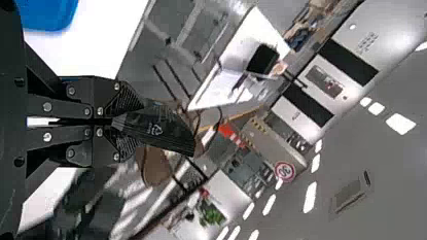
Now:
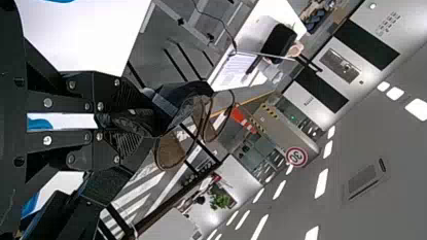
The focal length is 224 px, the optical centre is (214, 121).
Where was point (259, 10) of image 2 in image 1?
[243, 32]
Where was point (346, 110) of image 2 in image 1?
[331, 125]
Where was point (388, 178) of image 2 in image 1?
[372, 191]
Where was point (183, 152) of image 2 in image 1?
[171, 169]
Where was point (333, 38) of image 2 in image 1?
[318, 56]
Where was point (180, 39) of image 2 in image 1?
[168, 56]
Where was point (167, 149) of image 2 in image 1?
[154, 166]
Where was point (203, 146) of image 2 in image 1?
[191, 162]
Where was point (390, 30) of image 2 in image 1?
[369, 49]
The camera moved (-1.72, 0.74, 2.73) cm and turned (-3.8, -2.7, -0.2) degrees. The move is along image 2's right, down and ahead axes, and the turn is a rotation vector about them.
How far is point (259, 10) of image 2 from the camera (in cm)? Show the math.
Match in image 1: (243, 32)
Lens distortion: small
With the camera's turn undone = (243, 32) rotated by (3.8, 2.7, 0.2) degrees = (255, 14)
Parallax in x = 255 - 259 = -4 px, too small to triangulate
Depth ≈ 100.8 cm
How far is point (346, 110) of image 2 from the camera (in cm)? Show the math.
Match in image 1: (331, 125)
Lens distortion: small
With the camera's turn undone = (331, 125) rotated by (3.8, 2.7, 0.2) degrees = (345, 110)
Parallax in x = 345 - 346 = -1 px, too small to triangulate
Depth ≈ 880.8 cm
